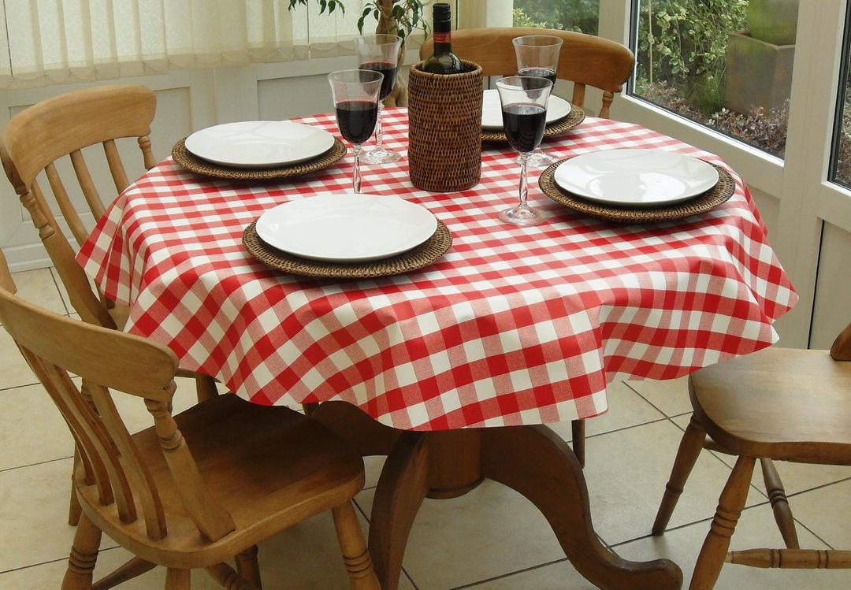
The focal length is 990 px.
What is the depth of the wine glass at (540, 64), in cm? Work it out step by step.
Edges: (538, 35), (532, 167)
True size ≈ 23.7 cm
Apparent size = √((538 − 532)² + (167 − 35)²) = 132 px
Depth = focal length × true size / apparent size = 990 × 23.7 / 132 = 177.8 cm
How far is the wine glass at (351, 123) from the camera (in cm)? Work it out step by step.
Edges: (335, 71), (359, 192)
True size ≈ 19.7 cm
Apparent size = √((359 − 335)² + (192 − 71)²) = 123 px
Depth = focal length × true size / apparent size = 990 × 19.7 / 123 = 158.6 cm
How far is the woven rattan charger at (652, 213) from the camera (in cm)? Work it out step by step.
Edges: (539, 187), (735, 189)
True size ≈ 30.1 cm
Apparent size = √((735 − 539)² + (189 − 187)²) = 196 px
Depth = focal length × true size / apparent size = 990 × 30.1 / 196 = 152.0 cm
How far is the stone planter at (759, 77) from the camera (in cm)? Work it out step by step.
Edges: (745, 34), (745, 113)
True size ≈ 20.4 cm
Apparent size = 113 − 34 = 79 px
Depth = focal length × true size / apparent size = 990 × 20.4 / 79 = 255.6 cm
